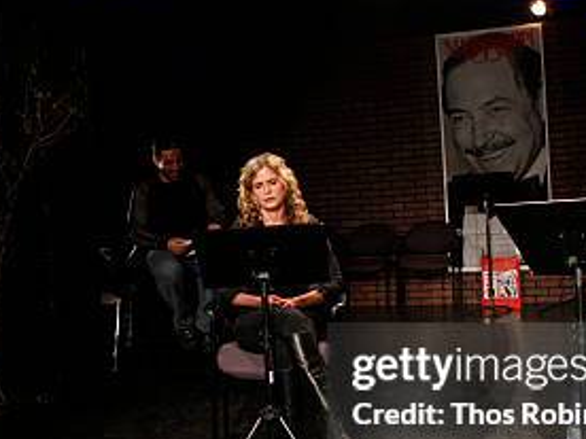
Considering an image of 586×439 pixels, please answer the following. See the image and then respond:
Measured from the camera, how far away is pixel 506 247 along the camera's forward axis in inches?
323

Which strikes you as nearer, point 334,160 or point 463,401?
point 463,401

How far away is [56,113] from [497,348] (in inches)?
136

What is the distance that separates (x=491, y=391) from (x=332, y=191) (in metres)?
3.86

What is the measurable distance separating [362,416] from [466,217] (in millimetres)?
3948

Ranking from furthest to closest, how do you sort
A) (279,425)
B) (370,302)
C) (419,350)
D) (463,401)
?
(370,302)
(419,350)
(463,401)
(279,425)

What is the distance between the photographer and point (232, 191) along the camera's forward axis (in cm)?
868

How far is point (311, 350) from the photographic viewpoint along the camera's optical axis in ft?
12.4

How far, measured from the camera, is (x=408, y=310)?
27.2ft

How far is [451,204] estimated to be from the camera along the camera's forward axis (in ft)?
27.3

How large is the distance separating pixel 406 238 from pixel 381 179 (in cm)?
86

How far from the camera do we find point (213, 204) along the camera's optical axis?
6494 mm

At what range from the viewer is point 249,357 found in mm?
3887

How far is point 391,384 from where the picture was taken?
17.4 feet

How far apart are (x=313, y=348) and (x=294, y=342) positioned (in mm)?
88

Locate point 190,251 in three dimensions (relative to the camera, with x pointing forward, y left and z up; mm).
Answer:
(6209, 734, -228)

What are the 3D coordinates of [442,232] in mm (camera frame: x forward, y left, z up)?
(7821, -1295, -115)

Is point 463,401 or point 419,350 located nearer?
point 463,401

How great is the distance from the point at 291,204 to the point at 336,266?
0.38m

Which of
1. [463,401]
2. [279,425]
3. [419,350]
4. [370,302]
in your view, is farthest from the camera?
[370,302]

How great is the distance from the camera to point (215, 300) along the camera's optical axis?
13.1 ft

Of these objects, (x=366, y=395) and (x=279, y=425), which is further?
(x=366, y=395)

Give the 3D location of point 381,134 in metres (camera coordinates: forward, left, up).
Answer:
(8.59, -0.84, 0.81)
